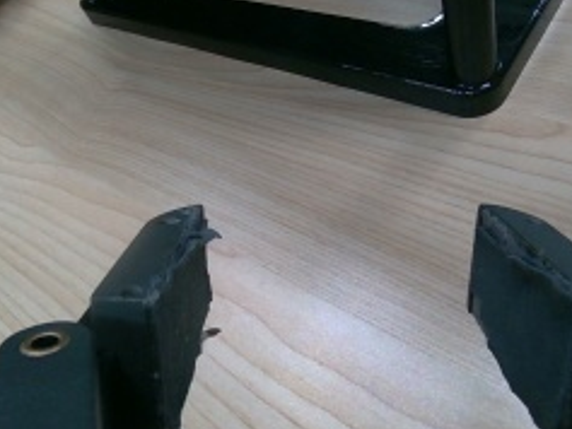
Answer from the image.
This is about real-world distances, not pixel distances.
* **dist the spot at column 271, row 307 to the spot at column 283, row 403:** 3 centimeters.
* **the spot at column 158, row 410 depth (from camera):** 7 centimeters.
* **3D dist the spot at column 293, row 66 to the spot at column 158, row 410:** 20 centimeters.
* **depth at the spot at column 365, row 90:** 22 centimeters.
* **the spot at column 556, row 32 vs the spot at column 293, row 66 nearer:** The spot at column 556, row 32.
